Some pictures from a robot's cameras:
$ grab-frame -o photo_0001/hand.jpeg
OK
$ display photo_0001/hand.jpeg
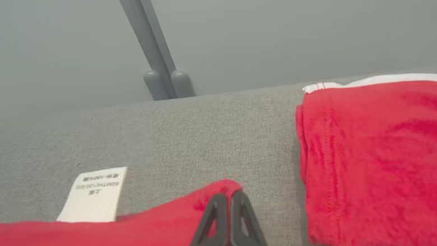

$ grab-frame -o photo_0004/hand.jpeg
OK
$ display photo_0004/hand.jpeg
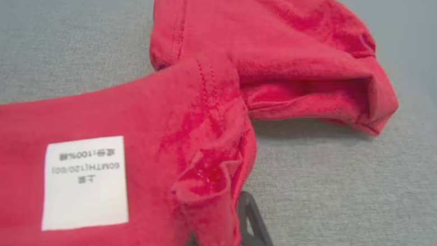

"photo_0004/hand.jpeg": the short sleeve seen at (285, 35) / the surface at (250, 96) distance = 0.054 m
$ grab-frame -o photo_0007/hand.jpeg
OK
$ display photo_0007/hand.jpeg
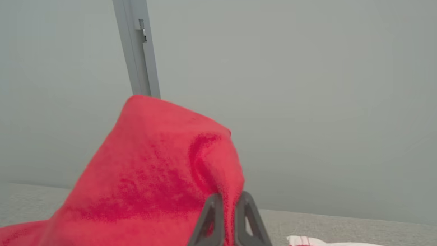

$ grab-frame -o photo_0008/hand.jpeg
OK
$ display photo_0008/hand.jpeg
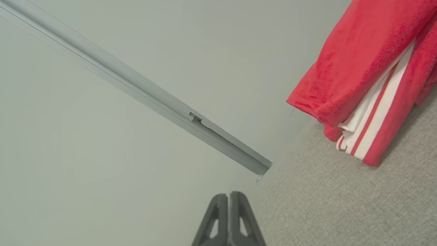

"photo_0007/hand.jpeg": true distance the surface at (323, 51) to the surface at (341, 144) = 0.158 m
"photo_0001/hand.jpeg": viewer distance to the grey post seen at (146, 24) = 0.566 m
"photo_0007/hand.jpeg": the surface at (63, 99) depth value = 0.578 m
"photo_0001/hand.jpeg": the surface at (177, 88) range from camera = 0.616 m
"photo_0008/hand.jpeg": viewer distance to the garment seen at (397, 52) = 0.236 m
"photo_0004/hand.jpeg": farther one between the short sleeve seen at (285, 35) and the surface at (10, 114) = The short sleeve seen at (285, 35)
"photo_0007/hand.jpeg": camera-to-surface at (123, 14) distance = 0.489 m
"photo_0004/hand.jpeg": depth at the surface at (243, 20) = 0.184 m
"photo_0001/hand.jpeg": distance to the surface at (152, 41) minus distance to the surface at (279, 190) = 0.394 m
